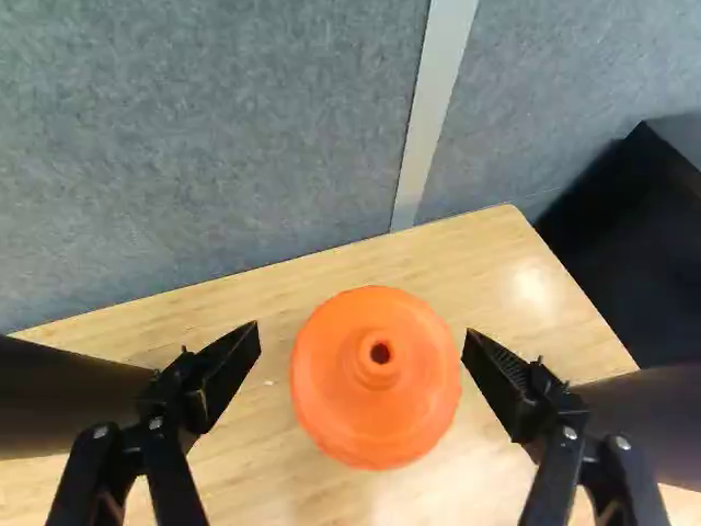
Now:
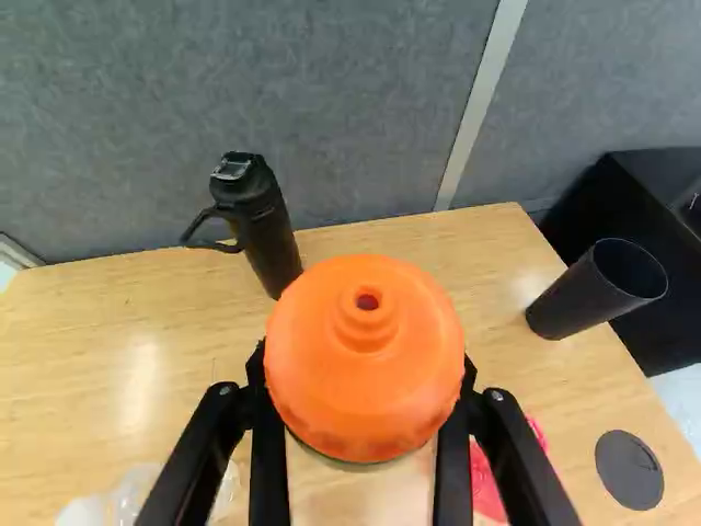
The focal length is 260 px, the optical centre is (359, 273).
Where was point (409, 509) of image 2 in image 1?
out of view
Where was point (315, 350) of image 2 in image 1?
moved
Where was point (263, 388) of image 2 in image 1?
on the gripper
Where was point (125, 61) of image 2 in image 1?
out of view
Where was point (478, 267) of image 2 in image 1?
[463, 329]
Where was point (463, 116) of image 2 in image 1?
[417, 71]
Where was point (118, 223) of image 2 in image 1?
out of view
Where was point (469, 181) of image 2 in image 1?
[439, 181]
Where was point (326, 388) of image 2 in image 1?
moved
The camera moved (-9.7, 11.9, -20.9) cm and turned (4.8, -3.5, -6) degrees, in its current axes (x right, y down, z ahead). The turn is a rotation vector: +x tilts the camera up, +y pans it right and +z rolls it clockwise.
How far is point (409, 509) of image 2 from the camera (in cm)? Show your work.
Same point in image 1: out of view, so can't triangulate
Estimated depth ≈ 30.9 cm
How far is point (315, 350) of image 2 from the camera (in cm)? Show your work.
Same point in image 1: it moved, so can't triangulate
Estimated depth ≈ 8.0 cm
